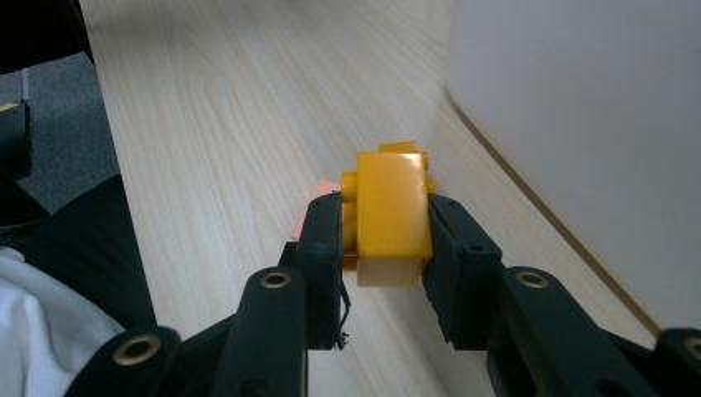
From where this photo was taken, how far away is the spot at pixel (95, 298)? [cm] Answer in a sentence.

In camera coordinates, the spot at pixel (95, 298) has a depth of 25.7 centimeters.

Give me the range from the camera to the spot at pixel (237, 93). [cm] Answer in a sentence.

From where the picture was taken, the spot at pixel (237, 93) is about 24.6 centimeters away.

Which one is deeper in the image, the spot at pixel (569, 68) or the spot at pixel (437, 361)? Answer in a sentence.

Of the spot at pixel (437, 361) and the spot at pixel (569, 68), the camera is farther from the spot at pixel (437, 361).

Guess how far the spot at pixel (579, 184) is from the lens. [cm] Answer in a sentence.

Looking through the camera, the spot at pixel (579, 184) is about 14.7 centimeters away.

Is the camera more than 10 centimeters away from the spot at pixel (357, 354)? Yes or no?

Yes.

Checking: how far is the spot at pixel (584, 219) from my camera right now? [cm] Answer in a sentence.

The range from the camera to the spot at pixel (584, 219) is 15.4 centimeters.

